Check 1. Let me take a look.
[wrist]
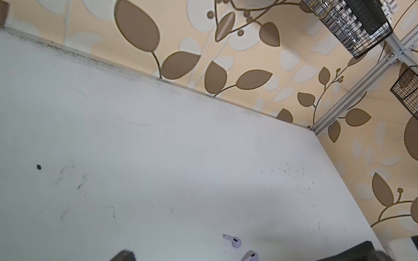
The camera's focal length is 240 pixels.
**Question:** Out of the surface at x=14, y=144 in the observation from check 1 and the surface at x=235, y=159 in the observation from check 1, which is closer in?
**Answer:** The surface at x=14, y=144 in the observation from check 1.

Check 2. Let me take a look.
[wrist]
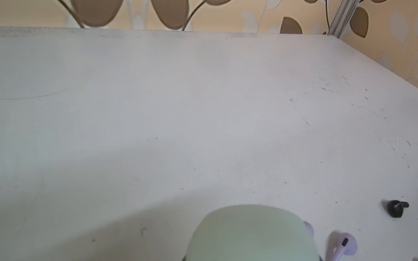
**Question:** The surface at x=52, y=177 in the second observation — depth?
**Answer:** Around 19.7 cm.

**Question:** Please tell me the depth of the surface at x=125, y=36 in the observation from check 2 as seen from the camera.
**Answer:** Around 38.5 cm.

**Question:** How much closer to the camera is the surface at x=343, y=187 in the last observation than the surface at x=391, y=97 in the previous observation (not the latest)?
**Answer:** 50.7 cm.

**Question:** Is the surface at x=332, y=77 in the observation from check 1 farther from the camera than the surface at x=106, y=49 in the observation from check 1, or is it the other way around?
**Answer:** The surface at x=332, y=77 in the observation from check 1.

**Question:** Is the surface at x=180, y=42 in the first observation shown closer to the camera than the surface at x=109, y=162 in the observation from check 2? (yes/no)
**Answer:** No.

